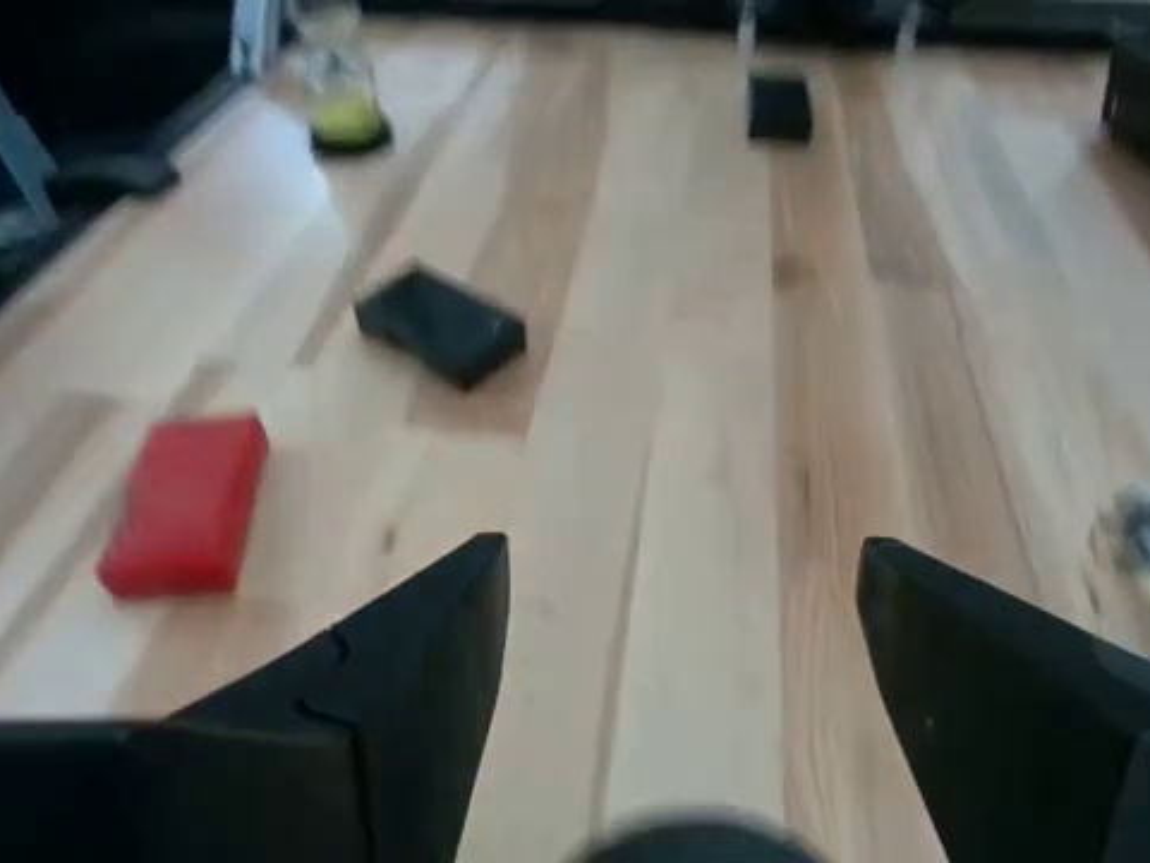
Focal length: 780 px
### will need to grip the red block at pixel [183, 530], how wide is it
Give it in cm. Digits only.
3.9

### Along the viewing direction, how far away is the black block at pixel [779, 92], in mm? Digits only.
448

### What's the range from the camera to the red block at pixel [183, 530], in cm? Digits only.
22.6

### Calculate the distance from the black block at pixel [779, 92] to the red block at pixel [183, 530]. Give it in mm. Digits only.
387

